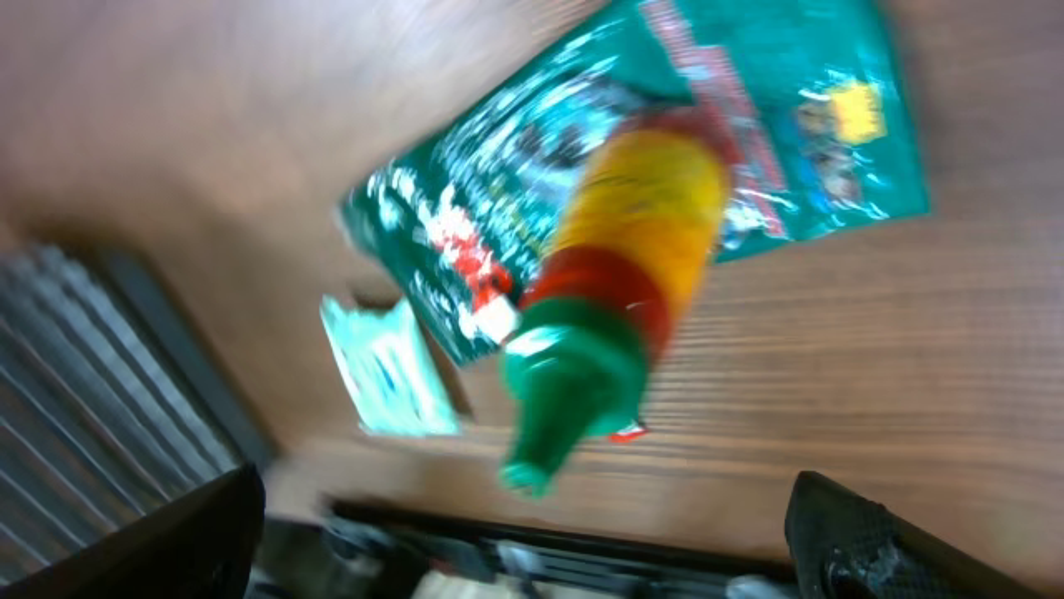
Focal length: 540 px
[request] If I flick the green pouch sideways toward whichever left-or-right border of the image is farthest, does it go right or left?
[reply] Left.
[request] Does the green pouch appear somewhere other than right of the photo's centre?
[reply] No.
